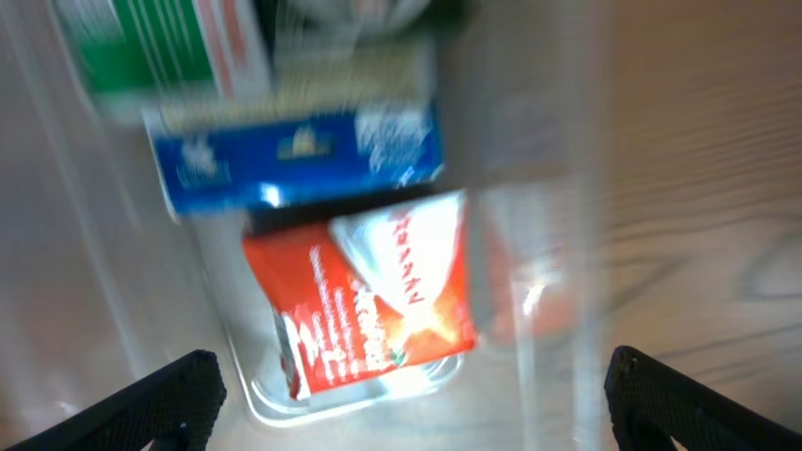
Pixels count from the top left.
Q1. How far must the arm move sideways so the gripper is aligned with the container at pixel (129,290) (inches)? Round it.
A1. left by 5in

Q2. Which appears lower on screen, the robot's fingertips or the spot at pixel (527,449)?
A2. the spot at pixel (527,449)

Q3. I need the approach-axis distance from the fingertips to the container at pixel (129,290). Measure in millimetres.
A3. 76mm

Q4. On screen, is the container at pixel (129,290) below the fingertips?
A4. no

